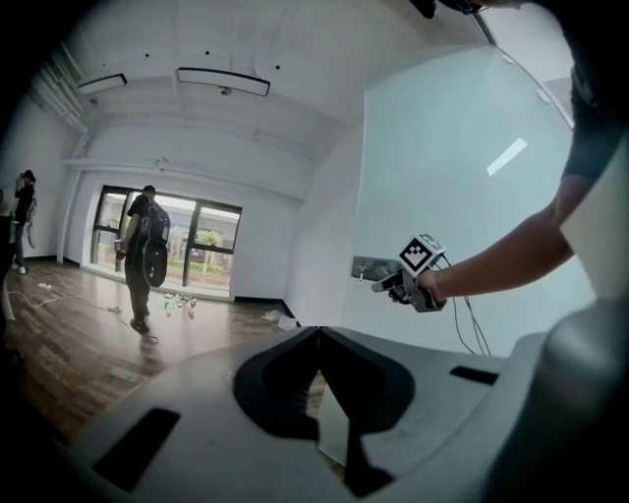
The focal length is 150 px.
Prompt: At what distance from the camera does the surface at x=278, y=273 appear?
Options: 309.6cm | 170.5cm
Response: 309.6cm

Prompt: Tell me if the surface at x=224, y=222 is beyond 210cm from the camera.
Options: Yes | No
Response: Yes

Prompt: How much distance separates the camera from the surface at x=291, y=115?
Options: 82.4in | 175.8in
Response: 82.4in

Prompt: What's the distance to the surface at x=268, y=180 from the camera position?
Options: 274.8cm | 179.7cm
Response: 274.8cm

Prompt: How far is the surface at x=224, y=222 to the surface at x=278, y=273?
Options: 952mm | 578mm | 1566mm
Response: 1566mm

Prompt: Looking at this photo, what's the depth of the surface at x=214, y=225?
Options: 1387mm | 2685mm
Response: 2685mm

